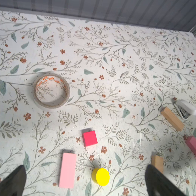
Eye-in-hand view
you're the gripper. is the pink bar at pixel (67, 169) less than 4 inches from your fingertips?
1. Yes
2. No

2

